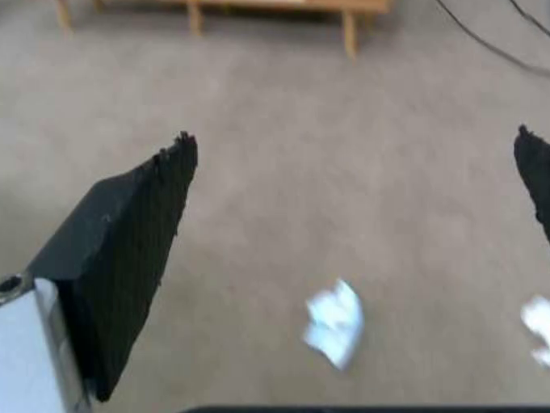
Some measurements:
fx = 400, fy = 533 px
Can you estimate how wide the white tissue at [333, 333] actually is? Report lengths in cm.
Just about 12 cm.
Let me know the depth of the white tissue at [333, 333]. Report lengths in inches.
Its depth is about 29 in.
